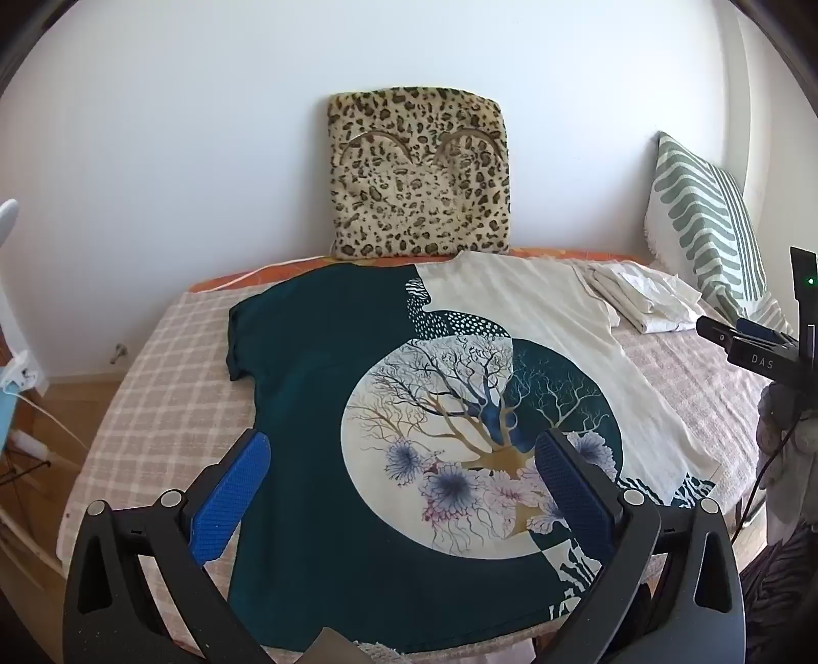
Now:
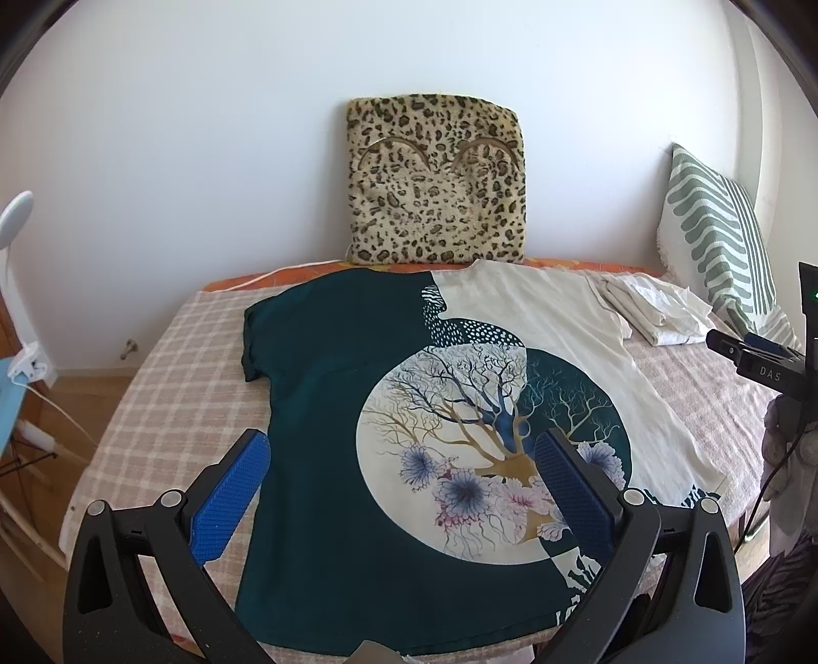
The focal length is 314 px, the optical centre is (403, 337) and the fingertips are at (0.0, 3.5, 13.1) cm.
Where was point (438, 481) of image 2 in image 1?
[424, 475]
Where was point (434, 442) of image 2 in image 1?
[419, 436]
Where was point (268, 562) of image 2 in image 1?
[258, 562]
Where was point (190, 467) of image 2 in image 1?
[179, 468]
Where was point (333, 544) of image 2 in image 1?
[321, 542]
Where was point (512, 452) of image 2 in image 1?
[499, 444]
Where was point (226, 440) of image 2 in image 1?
[212, 441]
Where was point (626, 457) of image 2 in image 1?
[617, 446]
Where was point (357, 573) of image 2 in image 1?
[346, 571]
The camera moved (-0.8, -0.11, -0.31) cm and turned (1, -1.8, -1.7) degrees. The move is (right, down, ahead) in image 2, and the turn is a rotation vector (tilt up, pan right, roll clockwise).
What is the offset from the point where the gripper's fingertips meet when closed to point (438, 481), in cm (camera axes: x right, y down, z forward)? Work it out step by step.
In image 1: (424, 475)
Lens distortion: small
Without the rotation = (424, 475) rotated by (-1, 1.8, 1.7) degrees = (430, 483)
Parallax in x = 430 − 438 = -8 px, too small to triangulate
Estimated depth ≈ 24.3 cm
Right of the camera ≈ 2.9 cm
Down from the camera ≈ 12.1 cm
From the fingertips = (right, down, depth) − fingertips = (2.9, 12.1, 24.3) − (0.0, 3.5, 13.1) = (2.9, 8.6, 11.2) cm
Between the fingers? no
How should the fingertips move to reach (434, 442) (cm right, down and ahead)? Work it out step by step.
In image 1: (419, 436)
Lens distortion: small
Without the rotation = (419, 436) rotated by (-1, 1.8, 1.7) degrees = (426, 443)
Parallax in x = 426 − 434 = -8 px, too small to triangulate
Estimated depth ≈ 27.7 cm
Right of the camera ≈ 2.8 cm
Down from the camera ≈ 9.7 cm
From the fingertips = (right, down, depth) − fingertips = (2.8, 9.7, 27.7) − (0.0, 3.5, 13.1) = (2.8, 6.2, 14.6) cm
Between the fingers? no
